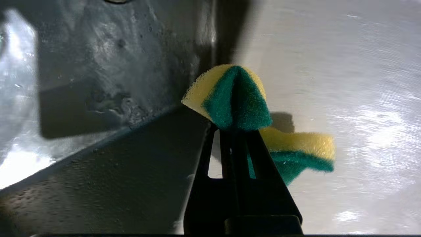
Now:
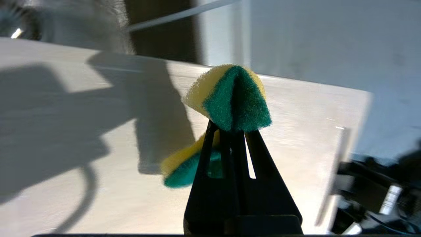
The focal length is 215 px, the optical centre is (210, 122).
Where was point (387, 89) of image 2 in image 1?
out of view
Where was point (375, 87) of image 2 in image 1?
out of view
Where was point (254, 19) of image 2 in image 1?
out of view
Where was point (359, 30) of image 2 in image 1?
out of view
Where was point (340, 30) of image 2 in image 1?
out of view
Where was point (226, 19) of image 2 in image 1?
out of view
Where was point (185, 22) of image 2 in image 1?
out of view
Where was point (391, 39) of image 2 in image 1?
out of view
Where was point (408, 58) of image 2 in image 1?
out of view
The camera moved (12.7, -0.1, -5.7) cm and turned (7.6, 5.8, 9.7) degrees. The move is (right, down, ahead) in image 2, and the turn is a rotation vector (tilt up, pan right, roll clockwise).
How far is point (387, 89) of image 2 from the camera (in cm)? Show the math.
In image 1: out of view, so can't triangulate
Depth by eye ≈ 50.7 cm
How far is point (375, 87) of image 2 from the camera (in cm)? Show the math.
In image 1: out of view, so can't triangulate
Depth by eye ≈ 51.7 cm
